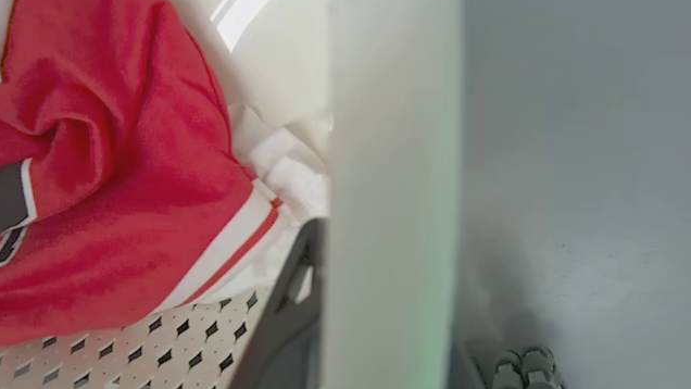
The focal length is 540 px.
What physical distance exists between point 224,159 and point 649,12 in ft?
1.067

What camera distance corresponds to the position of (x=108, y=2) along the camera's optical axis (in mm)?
192

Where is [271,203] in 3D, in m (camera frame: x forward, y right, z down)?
(0.197, -0.028, 0.003)

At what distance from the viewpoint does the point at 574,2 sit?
37.3 centimetres

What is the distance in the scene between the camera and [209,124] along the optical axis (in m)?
0.194

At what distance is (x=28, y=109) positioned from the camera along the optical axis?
182 mm

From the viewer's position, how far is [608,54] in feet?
1.244

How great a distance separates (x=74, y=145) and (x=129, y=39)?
0.043 metres

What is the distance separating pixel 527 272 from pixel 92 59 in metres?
0.370

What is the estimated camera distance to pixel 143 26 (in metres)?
0.192

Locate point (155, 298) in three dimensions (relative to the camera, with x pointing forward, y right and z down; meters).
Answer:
(0.190, -0.068, 0.037)

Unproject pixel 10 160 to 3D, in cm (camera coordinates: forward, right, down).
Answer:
(18.5, -11.8, -1.2)

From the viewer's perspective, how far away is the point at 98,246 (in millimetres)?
185

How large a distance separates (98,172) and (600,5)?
13.53 inches

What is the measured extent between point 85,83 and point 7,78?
0.082 ft

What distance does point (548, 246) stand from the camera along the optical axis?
0.439 meters

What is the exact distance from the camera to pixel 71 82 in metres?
0.185
